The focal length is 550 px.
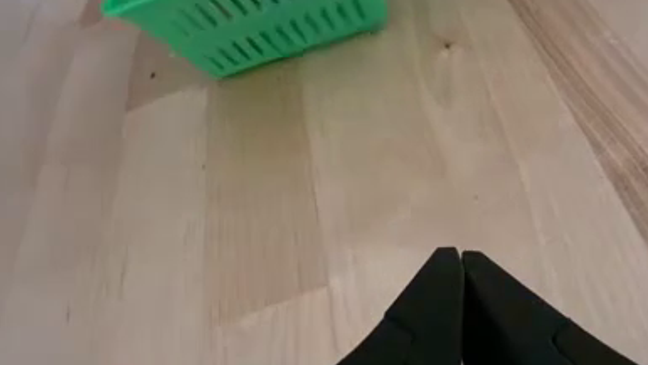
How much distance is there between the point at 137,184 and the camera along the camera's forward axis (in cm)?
24.4

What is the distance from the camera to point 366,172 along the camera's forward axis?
0.641ft

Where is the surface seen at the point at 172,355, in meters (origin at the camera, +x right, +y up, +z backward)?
(-0.049, -0.057, -0.187)

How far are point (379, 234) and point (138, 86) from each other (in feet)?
0.55

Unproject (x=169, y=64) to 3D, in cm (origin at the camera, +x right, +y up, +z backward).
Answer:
(-7.7, 6.0, -28.8)

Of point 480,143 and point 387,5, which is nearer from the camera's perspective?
point 480,143

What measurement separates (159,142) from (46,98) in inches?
4.11

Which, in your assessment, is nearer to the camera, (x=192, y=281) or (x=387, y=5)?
(x=192, y=281)

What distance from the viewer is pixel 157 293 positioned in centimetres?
20.5

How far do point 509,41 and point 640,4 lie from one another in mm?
49

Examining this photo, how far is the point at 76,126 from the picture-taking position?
28.9 centimetres

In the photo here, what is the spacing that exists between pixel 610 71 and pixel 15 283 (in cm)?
24.4

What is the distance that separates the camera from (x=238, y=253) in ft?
0.65

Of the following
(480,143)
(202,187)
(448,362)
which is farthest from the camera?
(202,187)

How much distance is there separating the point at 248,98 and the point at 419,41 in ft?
0.26

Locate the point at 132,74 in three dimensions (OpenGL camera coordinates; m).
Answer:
(-0.098, 0.056, -0.297)

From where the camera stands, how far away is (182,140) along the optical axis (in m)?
0.25

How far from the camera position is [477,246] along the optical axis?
16.1 centimetres

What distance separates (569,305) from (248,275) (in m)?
0.10

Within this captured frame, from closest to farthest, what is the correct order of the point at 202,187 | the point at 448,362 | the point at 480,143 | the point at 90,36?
the point at 448,362, the point at 480,143, the point at 202,187, the point at 90,36

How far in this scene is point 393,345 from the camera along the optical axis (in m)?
0.07

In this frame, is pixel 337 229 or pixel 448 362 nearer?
pixel 448 362

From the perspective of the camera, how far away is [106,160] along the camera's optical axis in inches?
10.35
